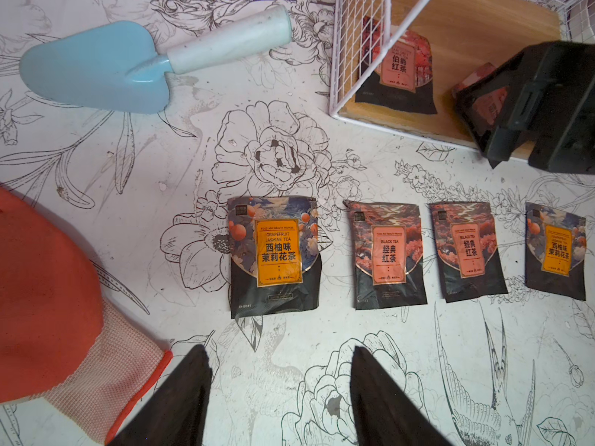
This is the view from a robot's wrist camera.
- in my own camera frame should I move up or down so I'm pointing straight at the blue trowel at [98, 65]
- up
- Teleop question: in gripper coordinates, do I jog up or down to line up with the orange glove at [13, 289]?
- down
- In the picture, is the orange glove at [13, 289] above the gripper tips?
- yes
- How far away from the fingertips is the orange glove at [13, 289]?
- 184 mm
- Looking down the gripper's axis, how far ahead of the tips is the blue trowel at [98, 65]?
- 157 mm
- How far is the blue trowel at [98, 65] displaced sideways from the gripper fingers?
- 139 mm to the left
